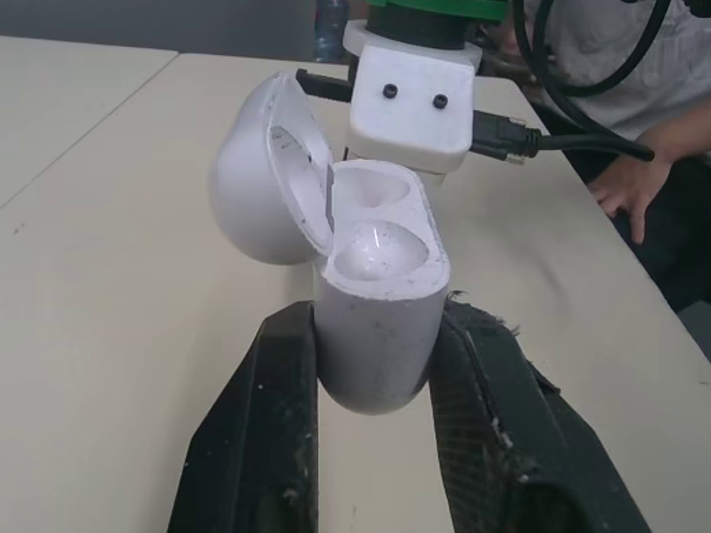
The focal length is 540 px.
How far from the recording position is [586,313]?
29.2 cm

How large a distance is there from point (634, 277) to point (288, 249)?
296 millimetres

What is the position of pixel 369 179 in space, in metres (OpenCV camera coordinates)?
(0.003, -0.017, 0.104)

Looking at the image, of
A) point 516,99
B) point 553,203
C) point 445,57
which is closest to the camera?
point 445,57

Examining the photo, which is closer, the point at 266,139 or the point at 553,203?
the point at 266,139

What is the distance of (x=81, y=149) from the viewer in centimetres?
39.1

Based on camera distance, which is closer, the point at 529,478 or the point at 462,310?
the point at 529,478

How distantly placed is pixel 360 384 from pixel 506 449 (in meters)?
0.028

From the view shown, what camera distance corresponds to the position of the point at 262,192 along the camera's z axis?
7.7 centimetres

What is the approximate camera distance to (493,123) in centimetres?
24.6

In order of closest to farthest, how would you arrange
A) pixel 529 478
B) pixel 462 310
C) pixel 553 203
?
1. pixel 529 478
2. pixel 462 310
3. pixel 553 203

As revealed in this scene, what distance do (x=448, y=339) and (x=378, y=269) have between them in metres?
0.015

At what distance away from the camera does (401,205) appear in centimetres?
9.6

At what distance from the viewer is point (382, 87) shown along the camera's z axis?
0.677ft

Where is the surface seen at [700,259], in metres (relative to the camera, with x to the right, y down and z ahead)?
(0.561, -0.011, 0.901)

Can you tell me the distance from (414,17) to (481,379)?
19.0 centimetres

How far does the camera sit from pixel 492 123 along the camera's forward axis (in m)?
0.245

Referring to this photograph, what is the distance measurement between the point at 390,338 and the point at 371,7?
19.2 centimetres

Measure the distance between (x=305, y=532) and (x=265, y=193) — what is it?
4.4 centimetres

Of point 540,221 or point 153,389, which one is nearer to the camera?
point 153,389

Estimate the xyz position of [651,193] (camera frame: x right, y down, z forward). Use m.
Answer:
(0.455, -0.113, 0.853)

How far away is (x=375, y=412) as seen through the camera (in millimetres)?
90

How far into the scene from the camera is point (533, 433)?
0.207ft
